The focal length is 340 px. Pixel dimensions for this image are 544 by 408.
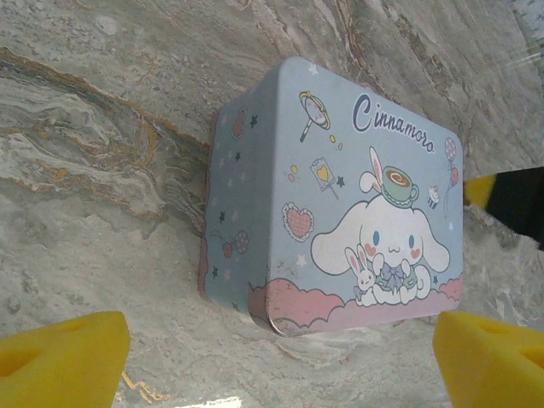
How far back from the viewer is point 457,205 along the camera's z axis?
24.2 centimetres

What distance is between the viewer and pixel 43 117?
16.0cm

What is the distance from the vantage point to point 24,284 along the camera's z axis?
150 mm

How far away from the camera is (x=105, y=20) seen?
17.9 cm

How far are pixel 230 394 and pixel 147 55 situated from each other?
0.208 metres

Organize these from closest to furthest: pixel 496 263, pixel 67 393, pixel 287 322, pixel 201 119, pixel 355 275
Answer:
1. pixel 67 393
2. pixel 287 322
3. pixel 355 275
4. pixel 201 119
5. pixel 496 263

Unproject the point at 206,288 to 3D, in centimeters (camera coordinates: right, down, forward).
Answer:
(-3.7, 4.8, 18.9)

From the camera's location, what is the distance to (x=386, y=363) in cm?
29.7

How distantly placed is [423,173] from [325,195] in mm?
92

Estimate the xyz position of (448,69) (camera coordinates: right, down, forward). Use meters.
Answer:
(0.221, -0.168, 0.413)

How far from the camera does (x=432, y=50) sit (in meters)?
0.393

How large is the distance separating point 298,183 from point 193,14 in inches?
5.49

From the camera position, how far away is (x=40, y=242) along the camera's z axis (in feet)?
0.508

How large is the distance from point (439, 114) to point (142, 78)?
339mm

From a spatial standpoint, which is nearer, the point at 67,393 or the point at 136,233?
the point at 67,393

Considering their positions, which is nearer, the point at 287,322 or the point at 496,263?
the point at 287,322

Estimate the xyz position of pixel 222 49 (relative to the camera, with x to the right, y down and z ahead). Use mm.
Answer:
(-33, -102, 221)

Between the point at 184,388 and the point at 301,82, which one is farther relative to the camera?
the point at 184,388

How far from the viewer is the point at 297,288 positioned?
0.147m

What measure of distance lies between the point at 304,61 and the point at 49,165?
0.431ft

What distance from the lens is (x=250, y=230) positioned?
6.07 inches

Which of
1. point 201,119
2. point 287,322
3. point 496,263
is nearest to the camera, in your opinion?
point 287,322

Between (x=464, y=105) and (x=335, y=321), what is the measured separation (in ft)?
1.297
